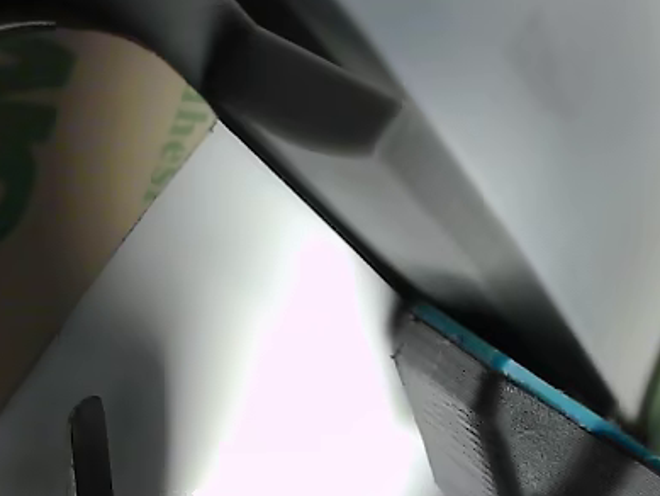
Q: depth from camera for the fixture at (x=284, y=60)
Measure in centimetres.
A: around 11.6 centimetres
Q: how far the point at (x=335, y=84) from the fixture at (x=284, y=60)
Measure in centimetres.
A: around 0.7 centimetres
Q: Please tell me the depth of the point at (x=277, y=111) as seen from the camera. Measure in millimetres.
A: around 114 millimetres
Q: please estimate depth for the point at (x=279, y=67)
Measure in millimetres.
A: around 116 millimetres
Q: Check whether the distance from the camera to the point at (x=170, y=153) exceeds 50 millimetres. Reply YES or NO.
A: YES
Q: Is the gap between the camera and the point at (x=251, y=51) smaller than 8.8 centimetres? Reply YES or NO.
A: NO
